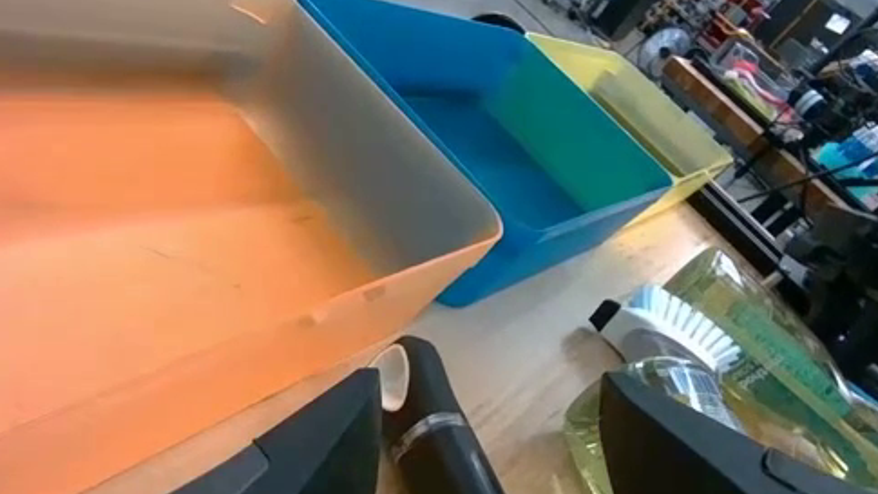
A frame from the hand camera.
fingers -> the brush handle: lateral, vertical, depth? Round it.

0 inches to the left; 3 inches down; 3 inches forward

